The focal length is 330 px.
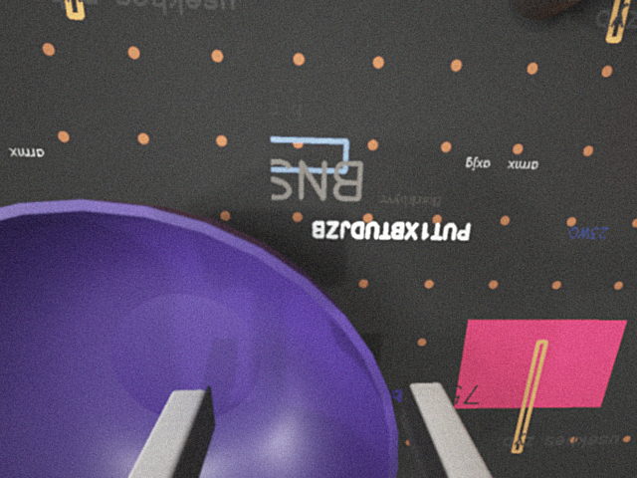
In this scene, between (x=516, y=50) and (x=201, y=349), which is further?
(x=201, y=349)

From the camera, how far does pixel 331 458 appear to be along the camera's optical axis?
0.157 meters

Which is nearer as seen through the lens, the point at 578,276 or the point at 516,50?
the point at 516,50

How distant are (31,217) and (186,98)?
0.253ft

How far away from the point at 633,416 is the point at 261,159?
0.268 metres

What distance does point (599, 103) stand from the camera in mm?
153

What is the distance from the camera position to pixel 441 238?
6.58 inches

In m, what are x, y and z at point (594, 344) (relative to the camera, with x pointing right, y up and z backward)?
(0.156, -0.060, -0.188)

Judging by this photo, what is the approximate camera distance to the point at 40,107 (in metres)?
0.143

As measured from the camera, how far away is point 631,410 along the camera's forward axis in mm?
202

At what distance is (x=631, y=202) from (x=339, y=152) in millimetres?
149

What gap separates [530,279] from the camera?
175 millimetres

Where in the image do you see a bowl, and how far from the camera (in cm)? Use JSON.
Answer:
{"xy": [166, 331], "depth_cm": 17.0}

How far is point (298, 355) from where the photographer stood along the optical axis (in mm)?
168

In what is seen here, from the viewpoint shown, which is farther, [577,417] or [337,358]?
[577,417]

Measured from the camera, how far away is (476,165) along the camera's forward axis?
158 mm

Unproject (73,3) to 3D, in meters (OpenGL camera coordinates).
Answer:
(-0.099, 0.095, -0.134)

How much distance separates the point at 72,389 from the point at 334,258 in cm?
15.0
